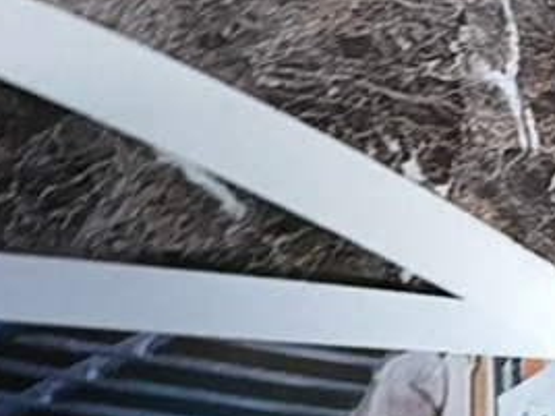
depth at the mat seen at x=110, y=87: 18.9 centimeters.
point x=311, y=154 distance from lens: 20.8 centimeters.
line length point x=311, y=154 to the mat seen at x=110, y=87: 6.0 centimeters.
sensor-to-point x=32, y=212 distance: 17.6 centimeters.
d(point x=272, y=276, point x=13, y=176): 7.5 centimeters.
